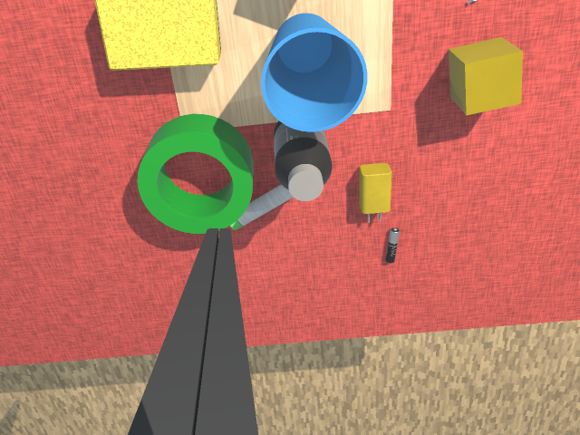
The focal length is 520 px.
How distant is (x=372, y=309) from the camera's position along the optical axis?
680 millimetres

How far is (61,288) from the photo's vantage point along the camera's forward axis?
2.103 feet

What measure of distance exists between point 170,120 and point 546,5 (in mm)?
366

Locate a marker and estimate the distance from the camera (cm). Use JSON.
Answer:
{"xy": [263, 206], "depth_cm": 56.7}

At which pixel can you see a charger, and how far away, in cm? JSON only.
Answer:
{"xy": [374, 188], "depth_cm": 55.3}

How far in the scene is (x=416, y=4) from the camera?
1.576 ft

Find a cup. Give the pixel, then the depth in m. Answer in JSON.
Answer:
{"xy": [313, 74], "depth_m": 0.497}

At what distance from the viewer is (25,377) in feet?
5.299

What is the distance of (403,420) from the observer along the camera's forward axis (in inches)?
70.41

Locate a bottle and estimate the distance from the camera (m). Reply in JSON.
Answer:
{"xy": [301, 161], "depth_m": 0.456}

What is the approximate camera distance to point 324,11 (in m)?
0.478

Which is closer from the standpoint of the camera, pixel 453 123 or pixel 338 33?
pixel 338 33

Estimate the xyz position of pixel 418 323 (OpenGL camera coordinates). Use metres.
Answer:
(0.167, -0.139, -0.696)

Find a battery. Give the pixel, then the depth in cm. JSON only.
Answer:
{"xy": [392, 245], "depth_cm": 61.2}

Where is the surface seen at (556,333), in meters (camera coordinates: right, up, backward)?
(0.782, -0.342, -1.590)

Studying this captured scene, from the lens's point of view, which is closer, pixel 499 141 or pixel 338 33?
pixel 338 33

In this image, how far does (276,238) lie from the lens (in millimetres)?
613

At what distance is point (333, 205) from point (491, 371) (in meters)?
1.317

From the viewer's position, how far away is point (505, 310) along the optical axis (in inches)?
27.12

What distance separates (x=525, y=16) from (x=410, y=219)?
0.232 m

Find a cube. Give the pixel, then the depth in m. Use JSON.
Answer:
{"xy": [486, 75], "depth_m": 0.470}

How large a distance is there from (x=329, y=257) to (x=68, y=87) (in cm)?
34.4
